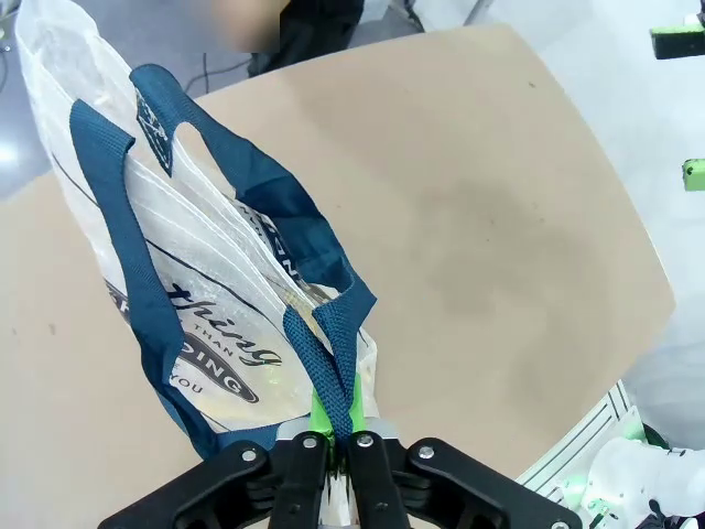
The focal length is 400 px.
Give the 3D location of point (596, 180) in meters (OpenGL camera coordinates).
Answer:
(0.420, 0.154, -0.561)

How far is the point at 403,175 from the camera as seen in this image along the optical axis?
1.534 feet

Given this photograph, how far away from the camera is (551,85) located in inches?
23.01

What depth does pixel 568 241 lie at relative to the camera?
1.686 feet

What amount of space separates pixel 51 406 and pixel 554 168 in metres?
0.74

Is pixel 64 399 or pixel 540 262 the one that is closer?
pixel 64 399

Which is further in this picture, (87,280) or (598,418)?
(598,418)

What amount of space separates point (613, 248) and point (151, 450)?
0.69 m

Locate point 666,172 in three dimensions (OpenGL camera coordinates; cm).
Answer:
(74.7, 23.3, -68.8)

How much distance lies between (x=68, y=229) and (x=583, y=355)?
676 mm

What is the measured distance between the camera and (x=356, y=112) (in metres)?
0.47

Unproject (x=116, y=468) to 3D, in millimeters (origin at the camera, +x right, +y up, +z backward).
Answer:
(-240, -206, -338)

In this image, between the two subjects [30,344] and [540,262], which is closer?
[30,344]

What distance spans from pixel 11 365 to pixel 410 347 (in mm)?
460

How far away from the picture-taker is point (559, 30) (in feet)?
2.57

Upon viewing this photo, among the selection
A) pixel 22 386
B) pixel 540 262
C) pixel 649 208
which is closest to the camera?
pixel 22 386

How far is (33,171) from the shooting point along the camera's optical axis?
3.688 ft

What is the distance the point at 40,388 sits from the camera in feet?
1.11

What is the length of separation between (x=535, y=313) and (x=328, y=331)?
0.43 metres

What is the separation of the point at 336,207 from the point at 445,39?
0.35 m

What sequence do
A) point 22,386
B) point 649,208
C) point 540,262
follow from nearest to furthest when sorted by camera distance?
point 22,386 → point 540,262 → point 649,208

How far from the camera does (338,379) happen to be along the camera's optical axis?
12.5 cm

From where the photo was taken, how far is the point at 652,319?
0.53 m
